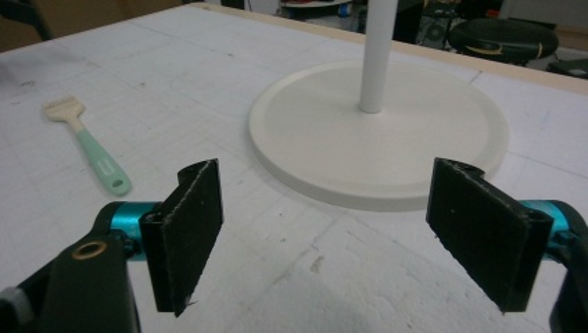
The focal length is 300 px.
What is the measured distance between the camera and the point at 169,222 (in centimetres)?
6.9

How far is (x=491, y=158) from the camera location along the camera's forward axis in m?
0.203

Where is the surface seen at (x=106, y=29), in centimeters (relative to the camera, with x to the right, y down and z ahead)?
(-34.2, -24.9, 54.6)

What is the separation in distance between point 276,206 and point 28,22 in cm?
43.3

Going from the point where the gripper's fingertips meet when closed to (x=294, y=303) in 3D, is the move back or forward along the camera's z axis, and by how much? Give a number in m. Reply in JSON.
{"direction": "forward", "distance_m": 0.034}

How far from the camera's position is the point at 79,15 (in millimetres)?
1034

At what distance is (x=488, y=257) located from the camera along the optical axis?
0.243ft

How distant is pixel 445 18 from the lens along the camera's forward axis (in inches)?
57.55

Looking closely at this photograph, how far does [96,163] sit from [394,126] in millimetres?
234

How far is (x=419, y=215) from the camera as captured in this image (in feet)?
0.600

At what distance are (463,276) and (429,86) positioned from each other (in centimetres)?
18.6

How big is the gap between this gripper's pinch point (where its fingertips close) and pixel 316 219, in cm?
7.8

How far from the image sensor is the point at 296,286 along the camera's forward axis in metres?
0.153

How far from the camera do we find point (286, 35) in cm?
45.3

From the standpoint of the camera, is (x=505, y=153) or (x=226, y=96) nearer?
(x=505, y=153)

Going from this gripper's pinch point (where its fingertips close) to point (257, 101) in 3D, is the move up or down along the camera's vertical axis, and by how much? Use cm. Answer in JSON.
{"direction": "up", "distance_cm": 6.5}

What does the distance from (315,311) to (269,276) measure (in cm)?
3.0

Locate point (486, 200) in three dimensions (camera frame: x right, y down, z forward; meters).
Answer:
(0.048, 0.009, 0.075)

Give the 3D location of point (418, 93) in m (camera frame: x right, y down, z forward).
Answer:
(0.112, -0.065, 0.269)

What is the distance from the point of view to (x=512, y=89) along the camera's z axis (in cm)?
29.2

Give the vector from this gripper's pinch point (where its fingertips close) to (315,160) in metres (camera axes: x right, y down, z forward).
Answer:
(0.006, -0.011, 0.098)

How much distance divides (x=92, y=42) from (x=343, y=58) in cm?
41.8

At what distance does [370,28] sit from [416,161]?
100 mm

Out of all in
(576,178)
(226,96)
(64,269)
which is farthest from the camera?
(226,96)

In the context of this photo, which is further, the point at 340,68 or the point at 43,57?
the point at 43,57

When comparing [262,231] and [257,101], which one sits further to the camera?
[257,101]

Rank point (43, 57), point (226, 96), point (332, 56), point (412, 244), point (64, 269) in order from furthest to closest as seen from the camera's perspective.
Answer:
point (43, 57), point (332, 56), point (226, 96), point (412, 244), point (64, 269)
